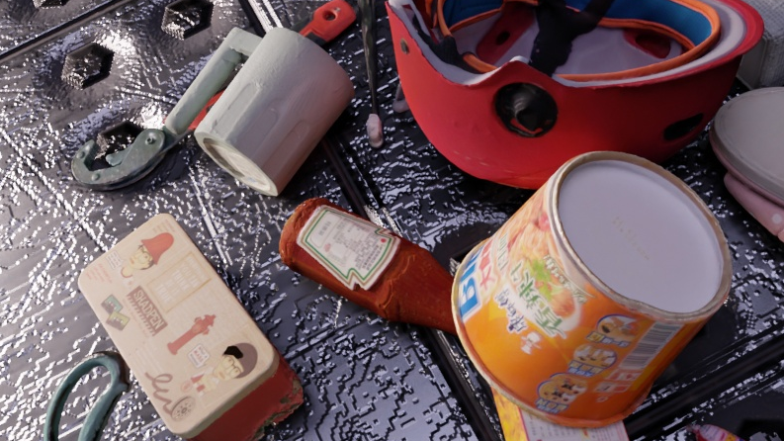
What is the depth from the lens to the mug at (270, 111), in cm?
71.3
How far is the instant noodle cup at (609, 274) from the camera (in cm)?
55.8
